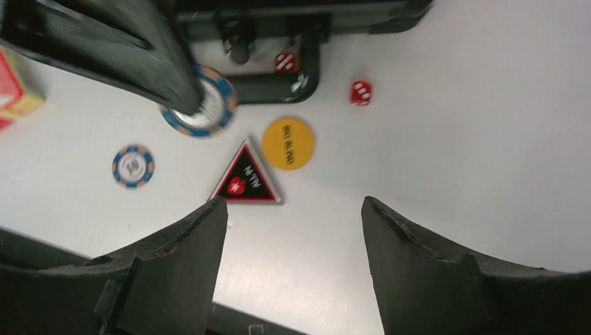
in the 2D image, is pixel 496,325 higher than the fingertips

no

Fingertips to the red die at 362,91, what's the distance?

about 147 mm

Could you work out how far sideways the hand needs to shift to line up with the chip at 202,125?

left: 50 mm

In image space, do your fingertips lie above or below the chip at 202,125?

below

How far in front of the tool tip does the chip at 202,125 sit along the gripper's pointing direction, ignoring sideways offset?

about 40 mm

